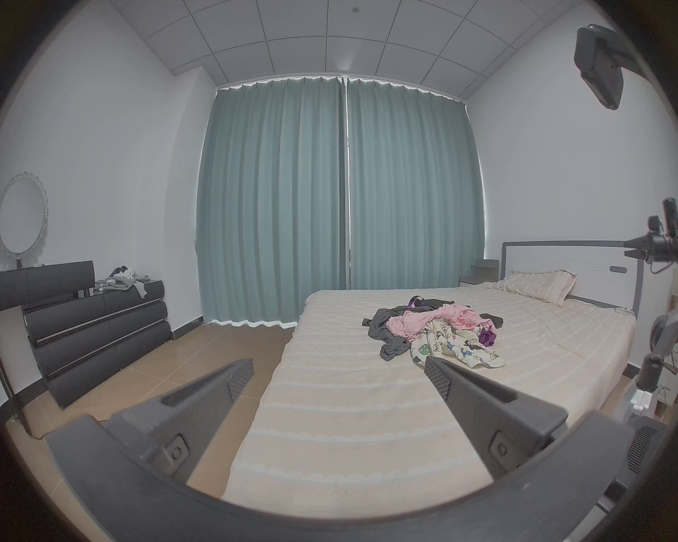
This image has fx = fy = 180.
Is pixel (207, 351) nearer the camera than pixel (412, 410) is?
no
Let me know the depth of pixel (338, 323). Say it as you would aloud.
eight hundred two millimetres
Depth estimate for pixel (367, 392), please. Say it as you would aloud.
three hundred seventy-one millimetres
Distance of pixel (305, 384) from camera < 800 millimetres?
yes
